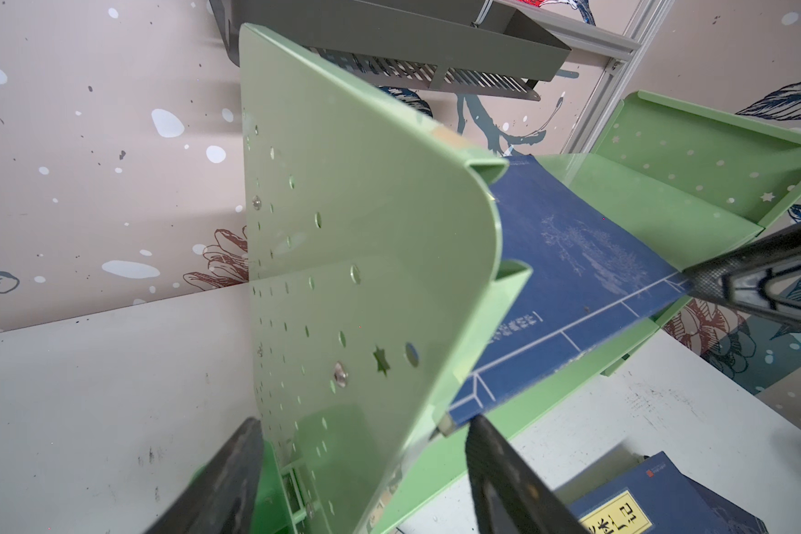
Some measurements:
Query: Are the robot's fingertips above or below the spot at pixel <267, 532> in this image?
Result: above
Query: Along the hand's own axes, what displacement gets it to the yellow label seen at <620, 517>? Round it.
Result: 28 cm right; 29 cm down; 11 cm forward
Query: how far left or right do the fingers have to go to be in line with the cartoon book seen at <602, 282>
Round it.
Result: 12 cm right
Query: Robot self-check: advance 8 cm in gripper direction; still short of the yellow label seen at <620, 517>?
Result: yep
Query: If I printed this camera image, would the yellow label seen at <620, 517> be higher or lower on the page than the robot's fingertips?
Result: lower
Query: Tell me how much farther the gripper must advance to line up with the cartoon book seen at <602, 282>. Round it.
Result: about 7 cm
